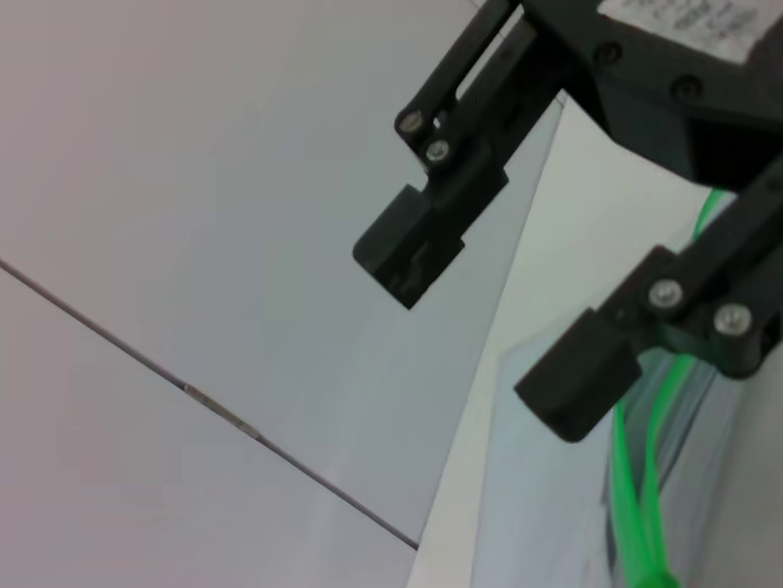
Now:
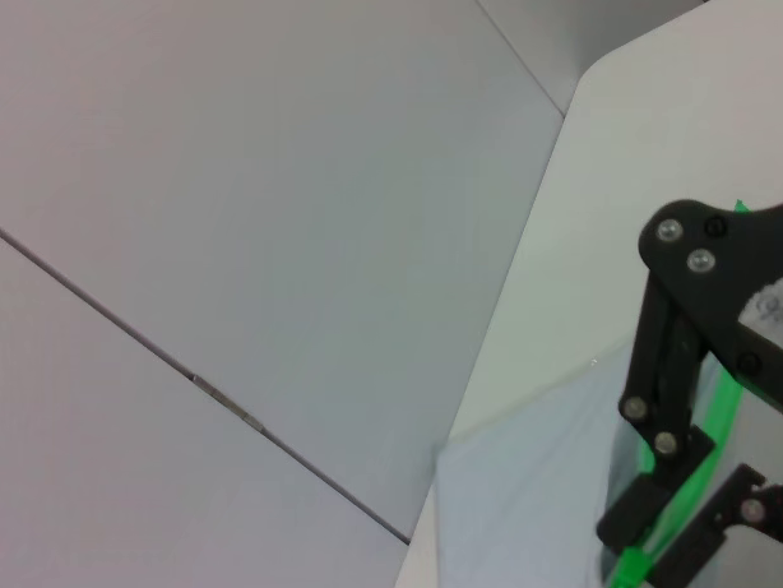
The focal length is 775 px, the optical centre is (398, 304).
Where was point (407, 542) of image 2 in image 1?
[416, 547]
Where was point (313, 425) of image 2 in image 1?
[312, 430]
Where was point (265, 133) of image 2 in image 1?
[250, 137]
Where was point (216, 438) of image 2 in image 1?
[210, 447]
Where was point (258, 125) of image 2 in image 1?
[242, 129]
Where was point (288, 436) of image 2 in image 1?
[287, 443]
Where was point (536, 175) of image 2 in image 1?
[537, 167]
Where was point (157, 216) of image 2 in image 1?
[140, 225]
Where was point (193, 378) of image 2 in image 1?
[183, 387]
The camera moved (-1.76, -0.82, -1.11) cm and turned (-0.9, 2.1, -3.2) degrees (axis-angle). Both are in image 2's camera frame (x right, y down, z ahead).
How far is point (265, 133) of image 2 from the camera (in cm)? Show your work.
Same point in image 1: (250, 137)
Lens distortion: small
With the camera's turn undone = (250, 137) rotated by (0.9, -2.1, 3.2) degrees = (230, 114)
Parallax in x = 230 - 265 = -35 px
Pixels from centre = 230 - 398 = -168 px
Depth = (focal length × move right - pixels from centre × move ahead) / parallax = (775 × (-1.76) - (-168) × (-1.11)) / (-35) = (-1364 - 186.48) / (-35) = -1550.48 / (-35) = 44.3 cm
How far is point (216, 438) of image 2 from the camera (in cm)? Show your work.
Same point in image 1: (210, 447)
Lens distortion: small
With the camera's turn undone = (210, 447) rotated by (0.9, -2.1, 3.2) degrees = (173, 424)
Parallax in x = 173 - 216 = -43 px
Pixels from centre = 173 - 398 = -225 px
Depth = (focal length × move right - pixels from centre × move ahead) / parallax = (775 × (-1.76) - (-225) × (-1.11)) / (-43) = (-1364 - 249.75) / (-43) = -1613.75 / (-43) = 37.5 cm
